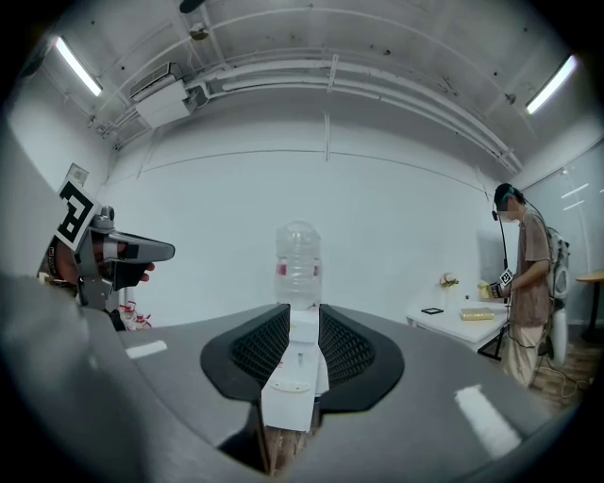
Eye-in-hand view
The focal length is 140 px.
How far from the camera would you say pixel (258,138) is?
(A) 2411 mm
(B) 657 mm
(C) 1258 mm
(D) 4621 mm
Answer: (C) 1258 mm
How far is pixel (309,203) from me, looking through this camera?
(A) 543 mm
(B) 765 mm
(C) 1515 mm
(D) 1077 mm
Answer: (D) 1077 mm
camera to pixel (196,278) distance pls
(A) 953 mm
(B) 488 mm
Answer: (A) 953 mm
